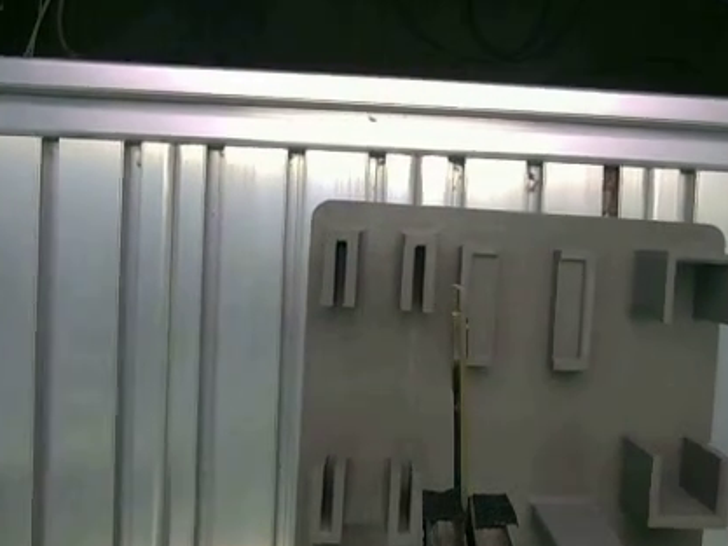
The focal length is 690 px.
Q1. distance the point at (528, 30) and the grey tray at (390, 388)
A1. approx 97.4 centimetres

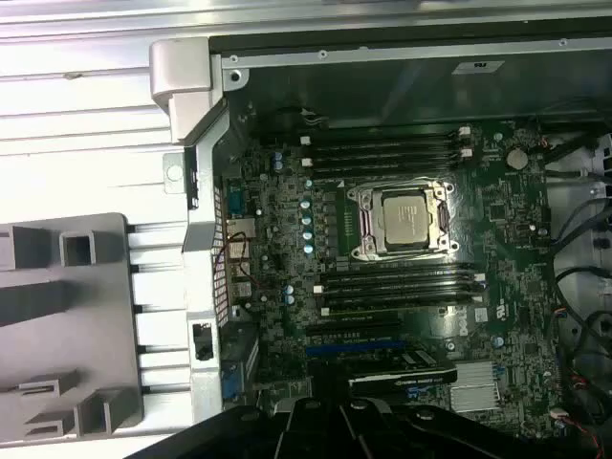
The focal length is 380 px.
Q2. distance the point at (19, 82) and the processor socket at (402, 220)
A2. approx 40.2 centimetres

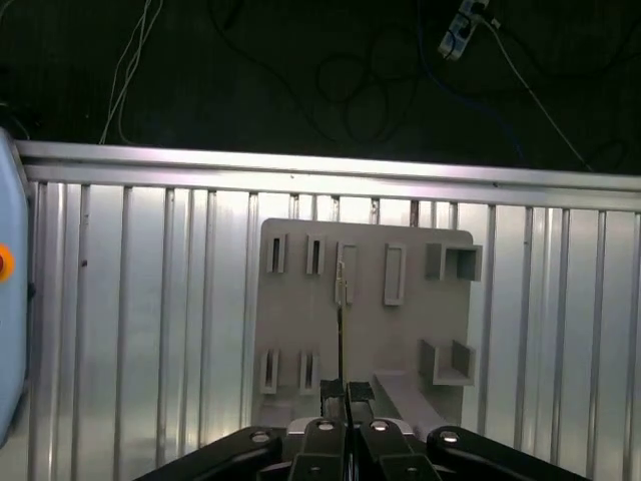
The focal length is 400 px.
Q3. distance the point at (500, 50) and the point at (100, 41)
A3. approx 124.0 centimetres

